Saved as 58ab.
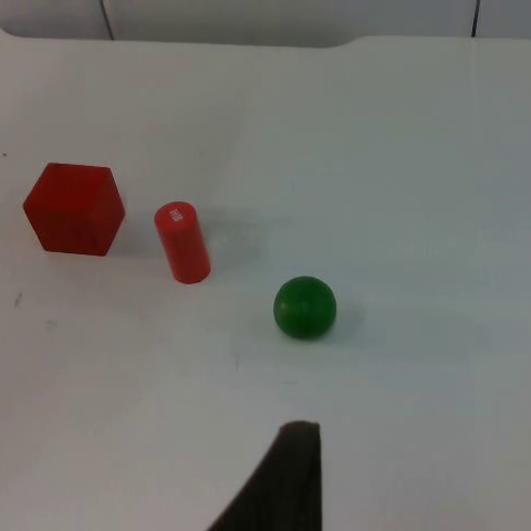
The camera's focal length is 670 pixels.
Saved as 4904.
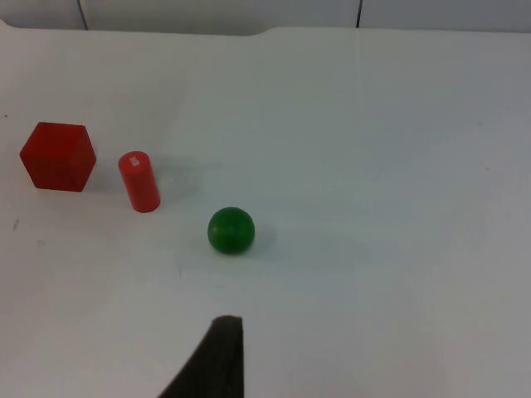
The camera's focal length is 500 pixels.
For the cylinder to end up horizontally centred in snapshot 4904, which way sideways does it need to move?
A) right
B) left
A) right
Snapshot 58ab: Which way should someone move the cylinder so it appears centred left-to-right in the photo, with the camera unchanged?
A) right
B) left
A) right
